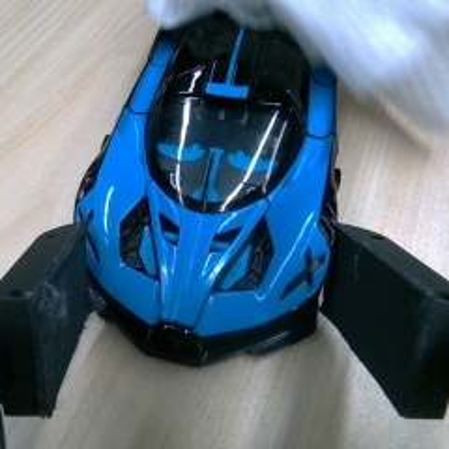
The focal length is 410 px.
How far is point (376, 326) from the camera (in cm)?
7.5
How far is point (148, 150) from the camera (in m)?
0.097
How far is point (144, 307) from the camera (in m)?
0.087
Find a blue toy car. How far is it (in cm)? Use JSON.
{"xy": [206, 208], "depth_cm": 9.0}
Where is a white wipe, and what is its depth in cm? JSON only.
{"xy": [395, 45], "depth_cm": 11.0}
